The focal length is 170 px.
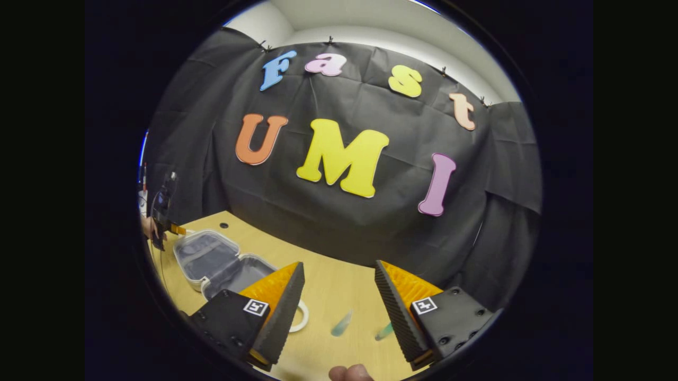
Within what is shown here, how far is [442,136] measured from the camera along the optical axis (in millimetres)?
655

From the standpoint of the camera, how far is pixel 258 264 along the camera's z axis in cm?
55.2

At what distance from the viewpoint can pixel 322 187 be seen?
77.4 cm

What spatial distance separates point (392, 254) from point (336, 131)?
0.723 m

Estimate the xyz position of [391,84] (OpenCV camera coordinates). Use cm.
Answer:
(29.1, -70.5, 64.1)

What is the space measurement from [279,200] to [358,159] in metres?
0.438

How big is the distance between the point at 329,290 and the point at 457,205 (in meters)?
0.758

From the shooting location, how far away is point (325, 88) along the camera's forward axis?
0.696 metres

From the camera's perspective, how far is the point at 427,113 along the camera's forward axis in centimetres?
64.4

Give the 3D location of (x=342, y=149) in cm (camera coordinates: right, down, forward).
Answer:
(3.6, -28.9, 73.6)

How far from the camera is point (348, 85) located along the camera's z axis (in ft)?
2.240

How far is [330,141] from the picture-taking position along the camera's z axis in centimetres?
74.4

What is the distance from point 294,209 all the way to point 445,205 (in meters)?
0.741

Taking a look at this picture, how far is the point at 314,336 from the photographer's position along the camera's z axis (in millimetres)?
347

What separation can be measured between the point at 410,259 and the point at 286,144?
91.7cm

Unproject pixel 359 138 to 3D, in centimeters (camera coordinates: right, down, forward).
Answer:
(11.1, -34.0, 71.0)

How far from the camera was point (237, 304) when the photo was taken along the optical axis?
68 mm

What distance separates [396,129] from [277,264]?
83.4 cm
